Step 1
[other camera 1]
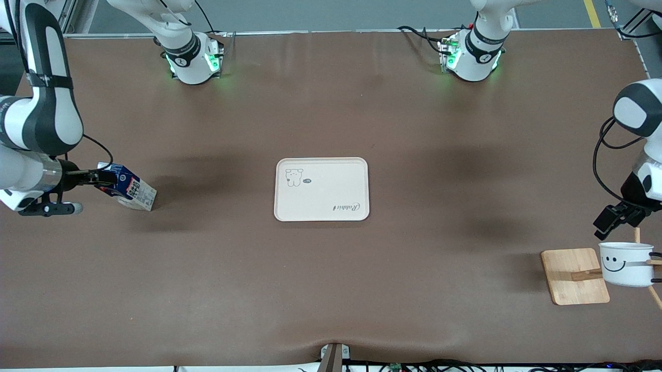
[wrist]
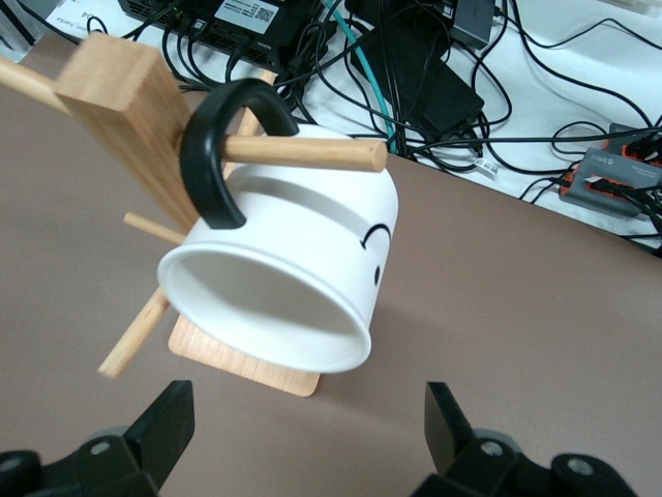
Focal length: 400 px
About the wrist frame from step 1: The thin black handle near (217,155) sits 13.4 cm from the camera.
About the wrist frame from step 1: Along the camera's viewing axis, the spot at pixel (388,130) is 51.0 cm out.
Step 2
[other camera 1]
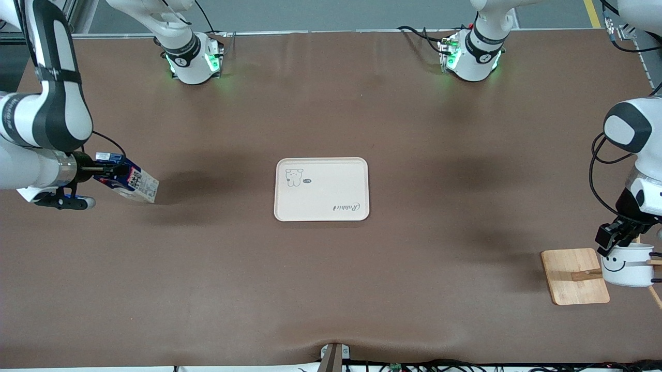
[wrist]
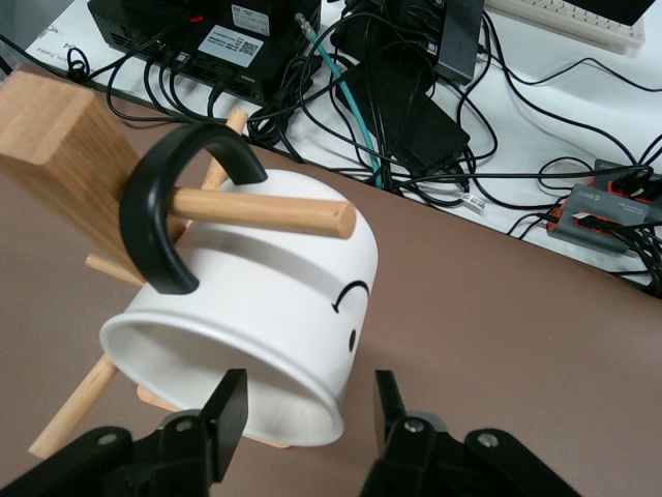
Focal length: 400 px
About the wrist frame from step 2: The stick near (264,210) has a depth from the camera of 10.3 cm.
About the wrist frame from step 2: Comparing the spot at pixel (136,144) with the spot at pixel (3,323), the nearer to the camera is the spot at pixel (3,323).
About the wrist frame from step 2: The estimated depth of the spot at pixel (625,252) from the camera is 50.4 cm.
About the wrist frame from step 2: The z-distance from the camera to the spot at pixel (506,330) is 44.9 cm.
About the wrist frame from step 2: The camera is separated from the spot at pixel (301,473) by 37.7 cm.
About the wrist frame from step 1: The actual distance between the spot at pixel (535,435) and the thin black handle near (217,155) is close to 43.9 cm.
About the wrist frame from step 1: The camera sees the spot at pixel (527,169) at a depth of 52.9 cm.
